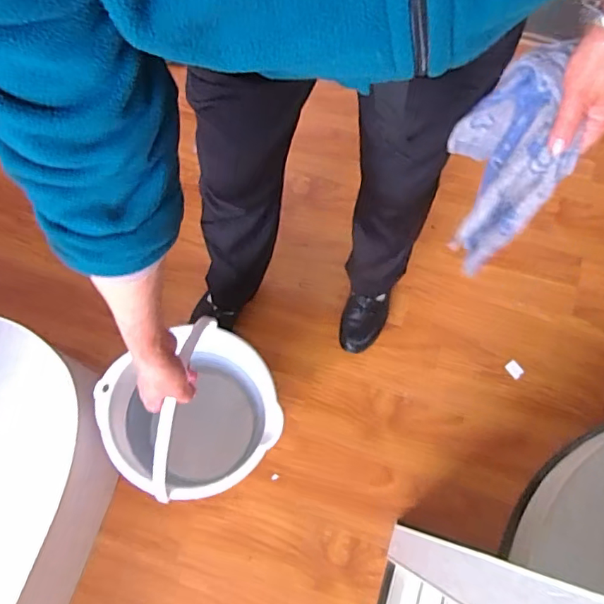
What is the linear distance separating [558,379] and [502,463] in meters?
0.23

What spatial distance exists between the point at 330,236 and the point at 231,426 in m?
0.49

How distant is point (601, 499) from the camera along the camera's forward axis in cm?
90.4

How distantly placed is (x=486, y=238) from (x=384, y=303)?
498mm

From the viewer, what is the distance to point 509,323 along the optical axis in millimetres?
1152

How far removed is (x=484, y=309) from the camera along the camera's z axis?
116.6 centimetres

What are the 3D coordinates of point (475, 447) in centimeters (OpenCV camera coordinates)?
(36.0, 30.2, 105.3)

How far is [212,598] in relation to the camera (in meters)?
0.92

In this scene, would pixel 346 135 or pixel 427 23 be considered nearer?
pixel 427 23

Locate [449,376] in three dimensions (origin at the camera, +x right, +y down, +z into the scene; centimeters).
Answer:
(32.0, 16.4, 111.4)

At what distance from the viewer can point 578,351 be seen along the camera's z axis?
114.2 centimetres

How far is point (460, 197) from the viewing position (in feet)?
3.85

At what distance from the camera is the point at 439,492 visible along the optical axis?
3.299 ft

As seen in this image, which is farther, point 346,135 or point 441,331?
point 346,135

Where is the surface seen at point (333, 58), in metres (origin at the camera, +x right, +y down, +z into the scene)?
(0.015, -0.117, 0.252)

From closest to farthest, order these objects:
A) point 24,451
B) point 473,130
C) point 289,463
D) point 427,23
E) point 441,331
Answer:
1. point 427,23
2. point 473,130
3. point 24,451
4. point 289,463
5. point 441,331

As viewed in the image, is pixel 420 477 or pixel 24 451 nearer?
pixel 24 451

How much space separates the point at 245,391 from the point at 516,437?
0.58 metres

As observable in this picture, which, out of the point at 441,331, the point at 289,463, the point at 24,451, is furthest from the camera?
the point at 441,331

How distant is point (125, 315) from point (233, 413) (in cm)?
45.0

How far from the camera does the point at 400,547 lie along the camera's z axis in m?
0.90

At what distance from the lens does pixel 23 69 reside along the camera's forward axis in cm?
23.7

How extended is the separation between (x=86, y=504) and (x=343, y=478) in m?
0.48
